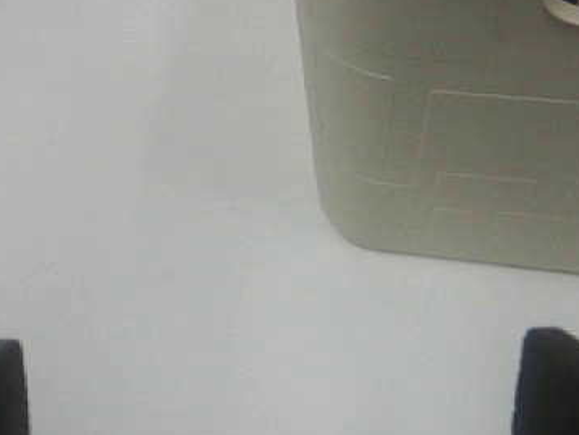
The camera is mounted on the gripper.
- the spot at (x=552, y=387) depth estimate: 10.9 centimeters.
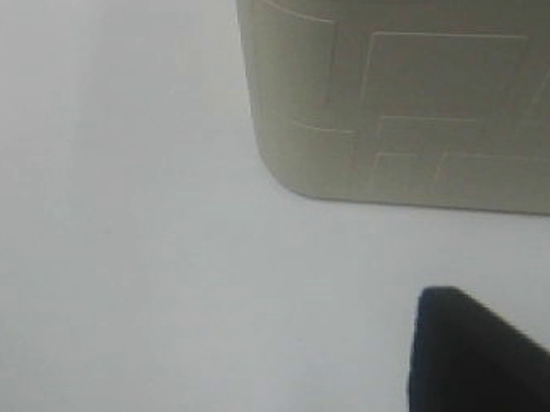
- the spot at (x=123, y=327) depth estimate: 35.5 centimeters.
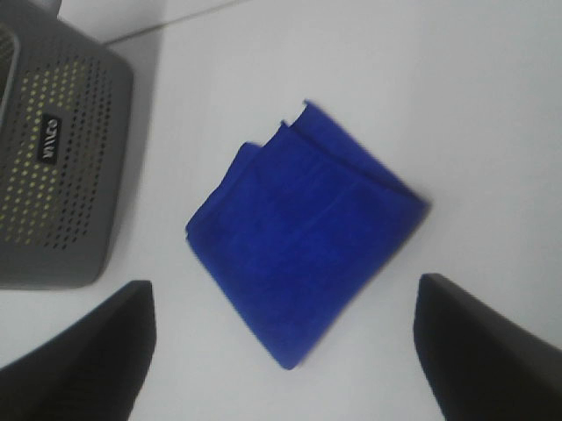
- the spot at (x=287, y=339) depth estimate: 35.8 centimeters.
